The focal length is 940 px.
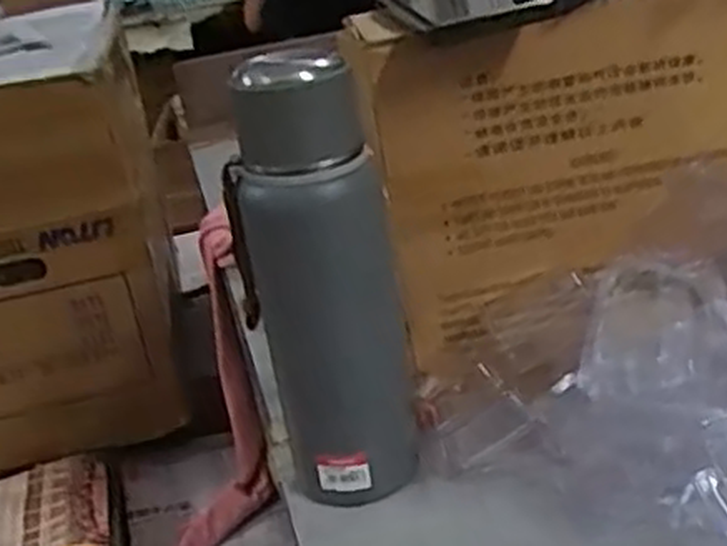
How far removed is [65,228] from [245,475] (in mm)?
377

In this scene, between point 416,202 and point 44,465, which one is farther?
point 44,465

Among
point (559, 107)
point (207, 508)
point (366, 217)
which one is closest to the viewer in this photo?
point (366, 217)

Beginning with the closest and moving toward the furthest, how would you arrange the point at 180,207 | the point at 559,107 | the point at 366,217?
the point at 366,217 < the point at 559,107 < the point at 180,207

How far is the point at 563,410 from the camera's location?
0.560 metres

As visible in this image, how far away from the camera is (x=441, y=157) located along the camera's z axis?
23.48 inches

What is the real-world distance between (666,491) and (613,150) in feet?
0.727

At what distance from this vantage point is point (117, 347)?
3.818 feet

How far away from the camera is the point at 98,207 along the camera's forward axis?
3.698 ft

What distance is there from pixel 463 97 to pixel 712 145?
0.183m

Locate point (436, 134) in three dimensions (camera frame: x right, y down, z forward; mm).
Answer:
(46, -88, 590)

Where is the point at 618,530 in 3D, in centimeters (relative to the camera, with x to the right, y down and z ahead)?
(14.1, 14.3, 51.4)

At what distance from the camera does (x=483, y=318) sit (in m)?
0.647

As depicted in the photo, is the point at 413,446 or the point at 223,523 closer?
the point at 413,446

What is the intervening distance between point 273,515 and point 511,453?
2.142 feet

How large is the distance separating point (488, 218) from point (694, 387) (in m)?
0.171

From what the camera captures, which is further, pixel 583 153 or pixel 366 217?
pixel 583 153

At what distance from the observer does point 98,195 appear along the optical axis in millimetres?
1120

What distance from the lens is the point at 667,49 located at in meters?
0.585

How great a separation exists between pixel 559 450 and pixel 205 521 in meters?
0.679

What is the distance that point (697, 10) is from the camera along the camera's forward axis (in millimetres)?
577

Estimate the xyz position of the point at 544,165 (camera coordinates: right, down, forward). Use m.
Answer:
(0.118, -0.070, 0.607)

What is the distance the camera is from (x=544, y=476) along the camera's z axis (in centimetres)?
55.9
